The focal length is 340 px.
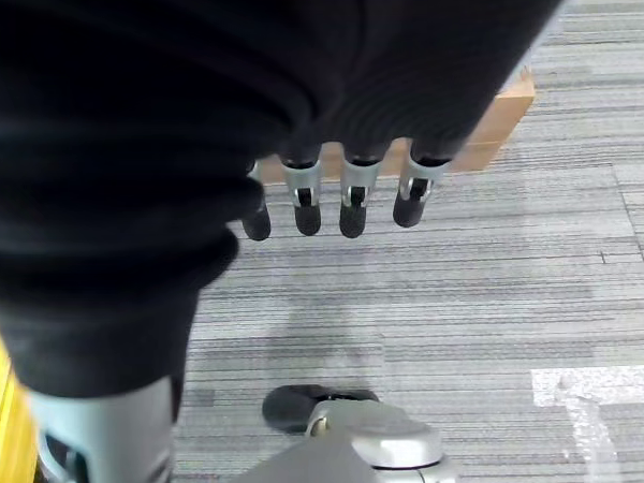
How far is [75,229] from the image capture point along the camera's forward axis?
45 millimetres

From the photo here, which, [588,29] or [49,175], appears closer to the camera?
[49,175]

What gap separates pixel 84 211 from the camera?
0.045 metres

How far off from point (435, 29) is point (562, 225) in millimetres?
685

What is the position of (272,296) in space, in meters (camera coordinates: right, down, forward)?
(-0.089, 0.098, 0.591)

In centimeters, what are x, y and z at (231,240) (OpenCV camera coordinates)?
(-1.7, 0.0, 6.3)

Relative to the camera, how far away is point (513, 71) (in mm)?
69

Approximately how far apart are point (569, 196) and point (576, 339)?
0.251 metres

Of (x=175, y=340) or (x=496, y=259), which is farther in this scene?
(x=496, y=259)

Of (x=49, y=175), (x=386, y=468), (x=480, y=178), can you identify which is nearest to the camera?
(x=49, y=175)

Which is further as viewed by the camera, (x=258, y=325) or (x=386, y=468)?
(x=258, y=325)

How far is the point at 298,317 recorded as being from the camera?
57.8 centimetres

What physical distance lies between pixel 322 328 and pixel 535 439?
1.142 ft

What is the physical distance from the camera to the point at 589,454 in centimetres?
48.8

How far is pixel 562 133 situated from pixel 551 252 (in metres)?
0.246

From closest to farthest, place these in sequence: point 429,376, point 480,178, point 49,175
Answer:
point 49,175 → point 429,376 → point 480,178

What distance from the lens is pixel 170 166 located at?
1.98 inches

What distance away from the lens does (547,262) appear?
58.9cm

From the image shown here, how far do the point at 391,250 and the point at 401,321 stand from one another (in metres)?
0.125

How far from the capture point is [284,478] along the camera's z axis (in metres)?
0.166

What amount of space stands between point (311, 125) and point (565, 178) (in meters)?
0.727

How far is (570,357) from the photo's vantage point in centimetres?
53.4

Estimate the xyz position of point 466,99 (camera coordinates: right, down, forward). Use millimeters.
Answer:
(30, -29, 73)
